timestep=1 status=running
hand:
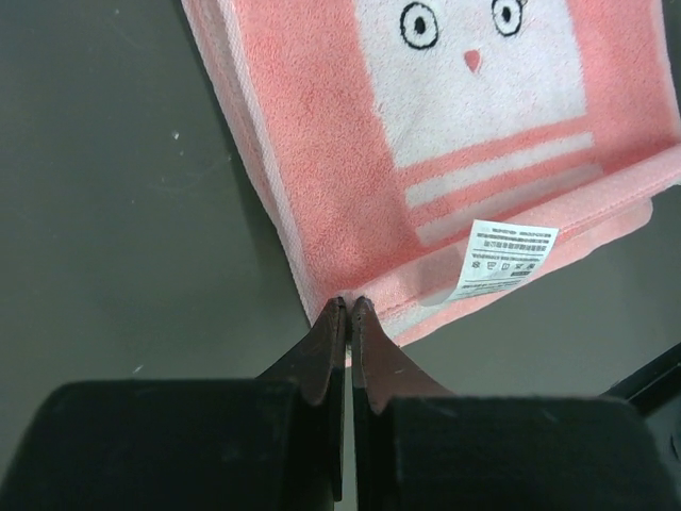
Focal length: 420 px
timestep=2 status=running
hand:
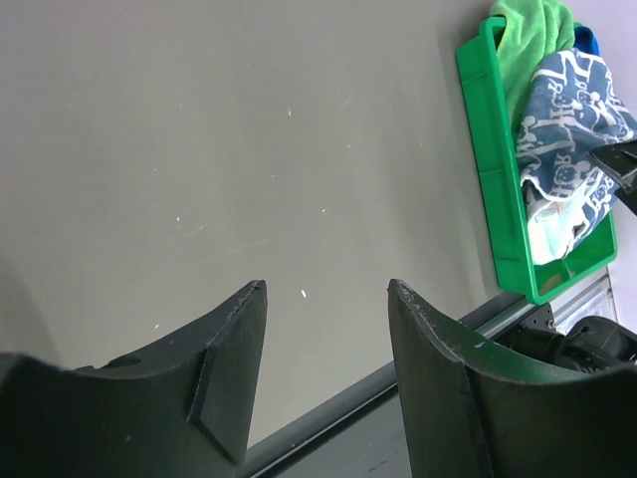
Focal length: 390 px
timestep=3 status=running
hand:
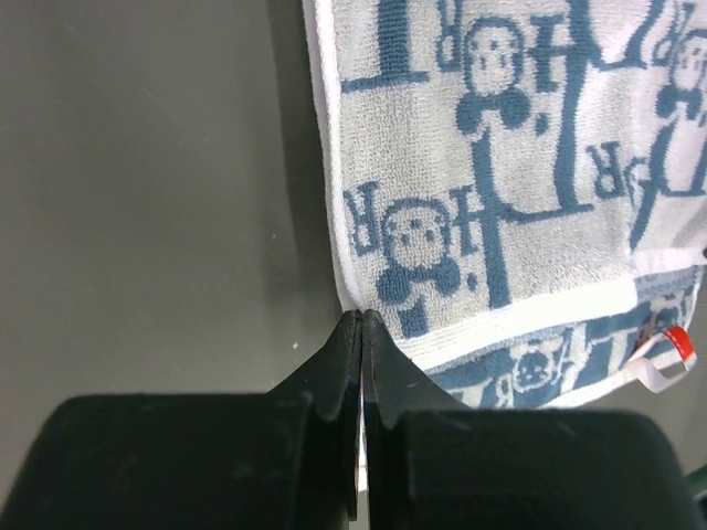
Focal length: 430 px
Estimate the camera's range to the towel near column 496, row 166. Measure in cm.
15.9 cm
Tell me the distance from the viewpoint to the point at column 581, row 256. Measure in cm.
18.6 cm
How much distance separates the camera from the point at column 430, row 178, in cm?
14.9 cm
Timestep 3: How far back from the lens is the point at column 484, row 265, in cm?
16.8 cm
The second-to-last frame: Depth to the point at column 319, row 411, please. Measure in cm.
41.2 cm
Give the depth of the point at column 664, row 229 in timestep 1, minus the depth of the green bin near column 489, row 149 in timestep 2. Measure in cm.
-23.3 cm
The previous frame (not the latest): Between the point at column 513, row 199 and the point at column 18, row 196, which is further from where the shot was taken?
The point at column 513, row 199
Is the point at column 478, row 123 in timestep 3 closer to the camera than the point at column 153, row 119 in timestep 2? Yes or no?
Yes
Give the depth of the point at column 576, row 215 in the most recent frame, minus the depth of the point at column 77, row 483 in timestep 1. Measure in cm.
15.2 cm
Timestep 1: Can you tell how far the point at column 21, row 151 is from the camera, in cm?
13.8 cm
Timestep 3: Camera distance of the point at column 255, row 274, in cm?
15.1 cm
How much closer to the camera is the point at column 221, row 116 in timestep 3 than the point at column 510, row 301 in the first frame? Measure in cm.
10.7 cm
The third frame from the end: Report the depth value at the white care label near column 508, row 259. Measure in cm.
16.3 cm
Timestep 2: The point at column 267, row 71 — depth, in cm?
38.3 cm
